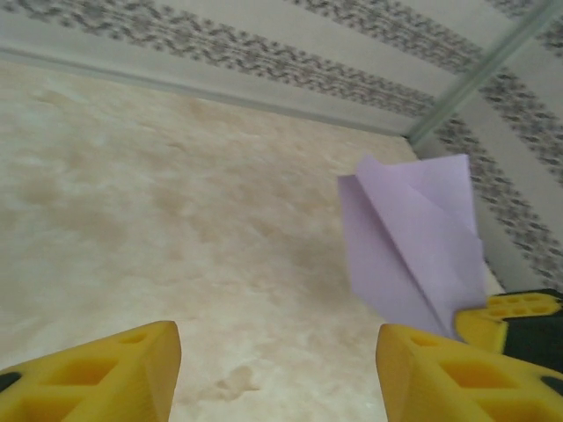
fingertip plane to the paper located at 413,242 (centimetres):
15.0
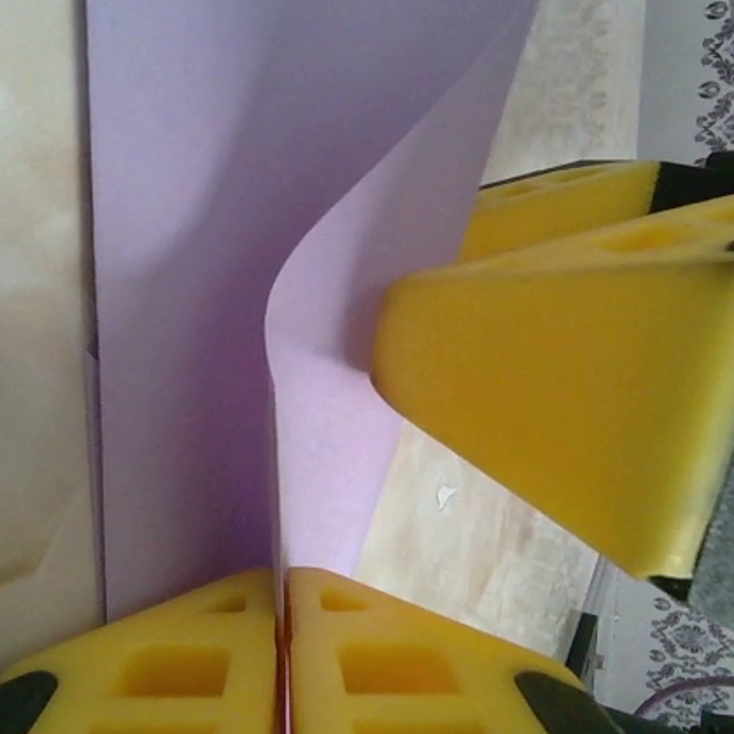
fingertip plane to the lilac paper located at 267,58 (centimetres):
2.7
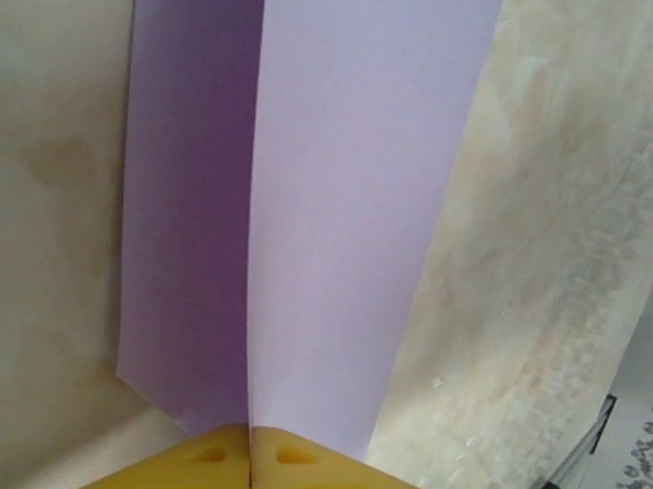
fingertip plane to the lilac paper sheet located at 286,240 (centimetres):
3.0
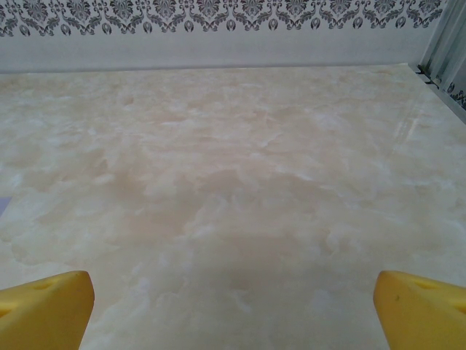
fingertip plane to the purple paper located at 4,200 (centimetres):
13.8
